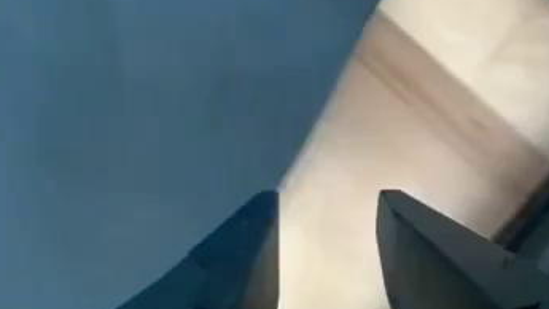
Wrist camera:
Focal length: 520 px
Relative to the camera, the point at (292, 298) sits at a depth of 16.8 centimetres.
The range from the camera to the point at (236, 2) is 14.1 centimetres.
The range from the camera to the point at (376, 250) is 16.7 centimetres.
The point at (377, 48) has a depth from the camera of 14.9 centimetres.
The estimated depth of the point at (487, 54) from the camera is 15.4 centimetres.
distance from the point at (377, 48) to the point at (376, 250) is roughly 6.5 centimetres
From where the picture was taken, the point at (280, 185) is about 15.7 centimetres away.
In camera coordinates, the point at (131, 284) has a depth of 16.1 centimetres.
